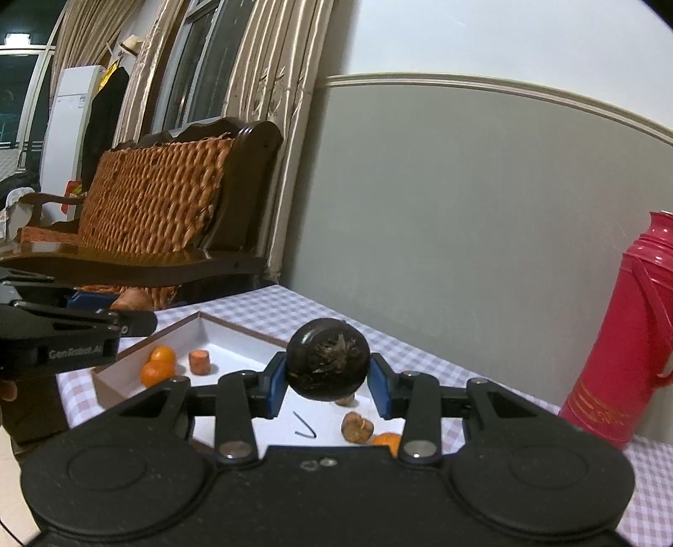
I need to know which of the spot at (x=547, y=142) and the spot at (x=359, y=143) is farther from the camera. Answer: The spot at (x=359, y=143).
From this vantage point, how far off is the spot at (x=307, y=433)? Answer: 31.4 cm.
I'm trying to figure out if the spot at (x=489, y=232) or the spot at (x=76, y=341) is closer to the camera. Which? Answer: The spot at (x=76, y=341).
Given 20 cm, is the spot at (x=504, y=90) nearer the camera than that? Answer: No.
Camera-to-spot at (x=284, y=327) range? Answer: 56.0 cm.
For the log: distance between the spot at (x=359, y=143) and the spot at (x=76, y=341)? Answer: 68.2 cm.
